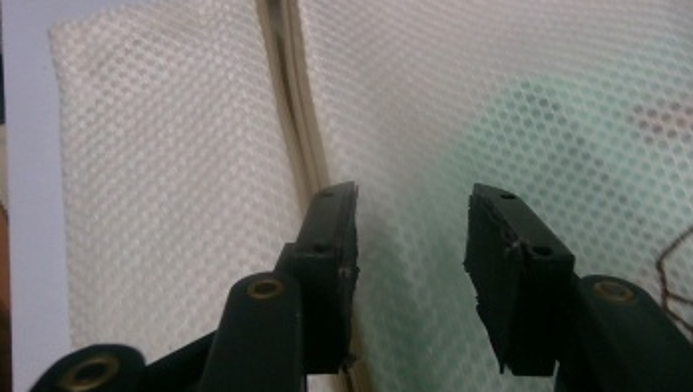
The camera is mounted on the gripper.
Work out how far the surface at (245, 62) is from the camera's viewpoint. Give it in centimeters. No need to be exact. 16 cm
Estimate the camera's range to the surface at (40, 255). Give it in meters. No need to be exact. 0.15 m
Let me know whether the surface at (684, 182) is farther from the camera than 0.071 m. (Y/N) Y
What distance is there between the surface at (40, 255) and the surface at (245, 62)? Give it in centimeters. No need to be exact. 9 cm
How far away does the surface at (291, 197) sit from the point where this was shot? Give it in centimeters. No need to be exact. 15 cm
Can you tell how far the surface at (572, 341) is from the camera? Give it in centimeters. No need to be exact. 7 cm
